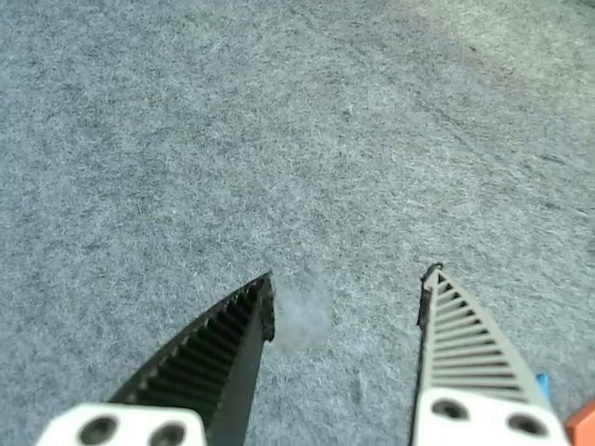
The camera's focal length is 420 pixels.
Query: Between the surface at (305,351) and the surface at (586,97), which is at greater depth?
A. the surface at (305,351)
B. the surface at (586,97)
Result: B
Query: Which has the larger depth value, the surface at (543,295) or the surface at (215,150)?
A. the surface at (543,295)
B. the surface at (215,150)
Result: B
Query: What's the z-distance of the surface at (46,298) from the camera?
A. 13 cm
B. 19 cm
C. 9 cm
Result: B
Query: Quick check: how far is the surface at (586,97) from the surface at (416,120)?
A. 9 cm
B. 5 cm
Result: A
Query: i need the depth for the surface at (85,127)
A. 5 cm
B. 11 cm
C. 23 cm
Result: C
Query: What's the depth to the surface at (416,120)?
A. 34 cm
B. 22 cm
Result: B
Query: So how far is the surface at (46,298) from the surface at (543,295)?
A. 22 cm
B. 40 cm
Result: A
